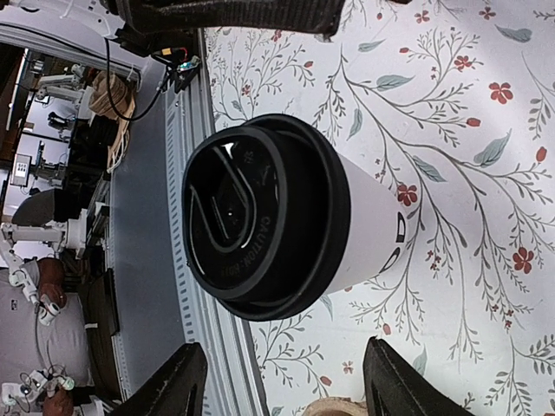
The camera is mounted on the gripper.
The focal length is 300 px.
<question>Roughly how far is the surface at <195, 126> from the surface at <175, 193> in the actual scene?
[A] 0.103 m
[B] 0.212 m</question>
<answer>[A]</answer>
<question>How far does the surface at <145, 226> lie from the point of view of this shot?
[A] 0.242 m
[B] 0.496 m
[C] 1.019 m
[D] 0.118 m</question>
<answer>[B]</answer>
<question>Am I right that the surface at <441, 313> is closer to the camera than the surface at <56, 228>, or not?
[A] No
[B] Yes</question>
<answer>[B]</answer>
